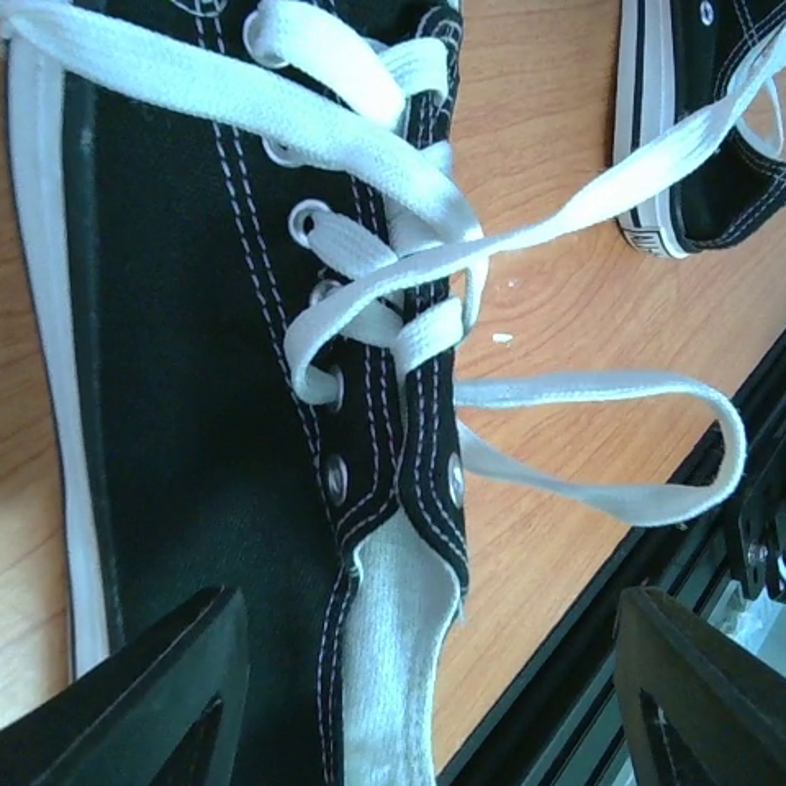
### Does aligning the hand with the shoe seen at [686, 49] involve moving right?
yes

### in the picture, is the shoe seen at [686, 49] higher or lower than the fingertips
higher

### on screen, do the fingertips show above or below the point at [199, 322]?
below

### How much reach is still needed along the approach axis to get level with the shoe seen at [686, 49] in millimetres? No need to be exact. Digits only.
205

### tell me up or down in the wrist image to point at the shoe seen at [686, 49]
up

